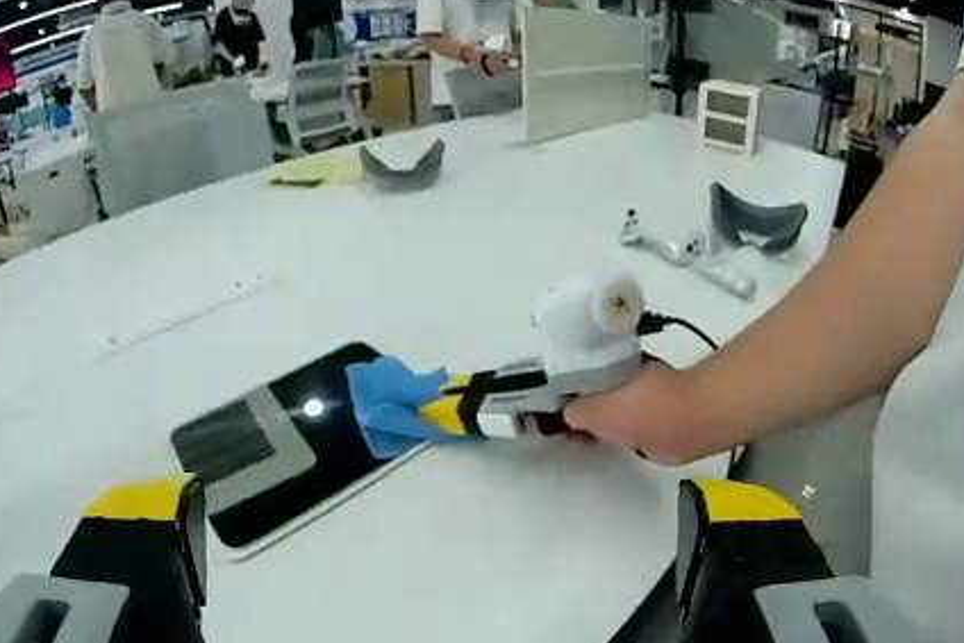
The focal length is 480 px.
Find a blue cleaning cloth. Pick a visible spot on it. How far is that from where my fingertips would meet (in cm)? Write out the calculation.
Where the fingertips would meet: at (422, 459), depth ≈ 12.4 cm
Blue cleaning cloth: at (389, 391), depth ≈ 40.2 cm
Forward = object depth − fingertip depth = 40.2 − 12.4 = 27.8 cm
Right of the fingertips ≈ -3.3 cm
Down from the fingertips ≈ 5.0 cm
Total distance = √(forward² + right² + down²) = √(27.8² + (-3.3)² + 5.0²) = 28.4 cm
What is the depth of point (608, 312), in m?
0.281
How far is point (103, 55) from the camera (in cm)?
164.4
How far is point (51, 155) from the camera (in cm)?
216.0
